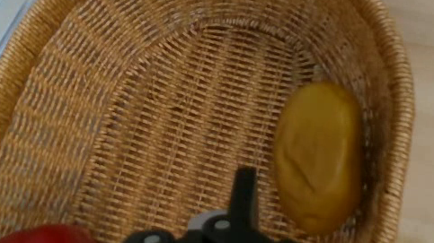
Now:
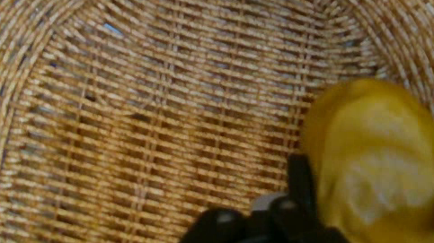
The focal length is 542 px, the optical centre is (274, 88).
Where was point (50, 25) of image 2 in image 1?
[131, 55]
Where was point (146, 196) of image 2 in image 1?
[175, 156]
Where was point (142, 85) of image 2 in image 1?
[179, 90]
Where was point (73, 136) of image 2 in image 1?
[137, 119]
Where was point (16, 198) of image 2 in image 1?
[101, 154]
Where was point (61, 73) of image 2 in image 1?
[134, 83]
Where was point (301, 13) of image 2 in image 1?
[277, 48]
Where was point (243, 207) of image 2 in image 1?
[232, 165]
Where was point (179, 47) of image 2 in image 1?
[203, 68]
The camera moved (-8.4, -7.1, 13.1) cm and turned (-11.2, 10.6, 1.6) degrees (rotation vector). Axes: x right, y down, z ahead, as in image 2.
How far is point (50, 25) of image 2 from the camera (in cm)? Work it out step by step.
In image 1: (131, 55)
Lens distortion: small
Corrected for the turn = (131, 55) rotated by (11.2, -10.6, -1.6) degrees = (7, -55)
Parallax in y = -55 - 25 = -80 px
Pixels from centre = -55 - 88 = -143 px
Depth = (focal length * move down - pixels from centre * move ahead) / parallax = (542 * (-7.1) - (-143) * 13.1) / (-80) = (-3848.2 - (-1873.3)) / (-80) = -1974.9 / (-80) = 24.7 cm
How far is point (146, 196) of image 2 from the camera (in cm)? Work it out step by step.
In image 1: (175, 156)
Lens distortion: small
Corrected for the turn = (175, 156) rotated by (11.2, -10.6, -1.6) degrees = (68, 54)
Parallax in y = 54 - 196 = -142 px
Pixels from centre = 54 - 88 = -34 px
Depth = (focal length * move down - pixels from centre * move ahead) / parallax = (542 * (-7.1) - (-34) * 13.1) / (-142) = (-3848.2 - (-445.4)) / (-142) = -3402.8 / (-142) = 24.0 cm
